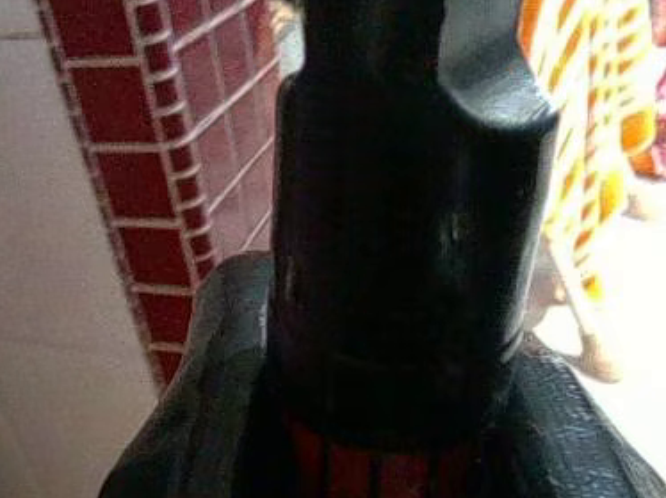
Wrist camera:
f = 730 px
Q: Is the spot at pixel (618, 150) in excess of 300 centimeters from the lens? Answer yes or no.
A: No
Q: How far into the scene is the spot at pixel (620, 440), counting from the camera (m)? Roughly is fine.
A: 0.06 meters
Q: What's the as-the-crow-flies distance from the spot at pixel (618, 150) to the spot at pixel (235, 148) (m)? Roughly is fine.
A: 0.86 meters
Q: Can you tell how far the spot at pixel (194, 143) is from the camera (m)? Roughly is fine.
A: 0.41 meters
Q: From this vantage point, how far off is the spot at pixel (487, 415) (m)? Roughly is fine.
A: 0.06 meters
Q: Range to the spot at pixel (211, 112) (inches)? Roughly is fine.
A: 17 inches
